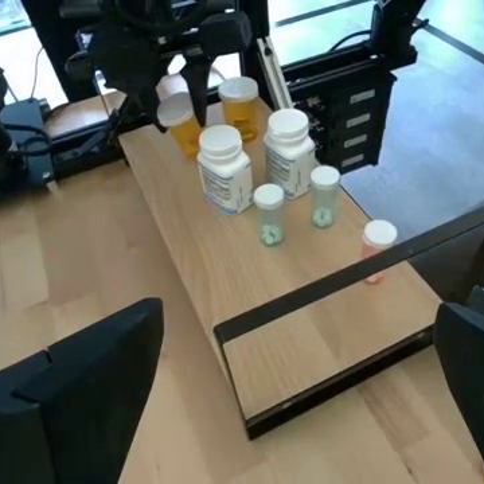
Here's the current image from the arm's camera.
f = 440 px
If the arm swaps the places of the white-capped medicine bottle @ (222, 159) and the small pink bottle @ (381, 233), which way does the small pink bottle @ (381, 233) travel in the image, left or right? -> Left.
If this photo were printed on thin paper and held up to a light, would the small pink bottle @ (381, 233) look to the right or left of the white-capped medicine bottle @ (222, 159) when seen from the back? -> Left.
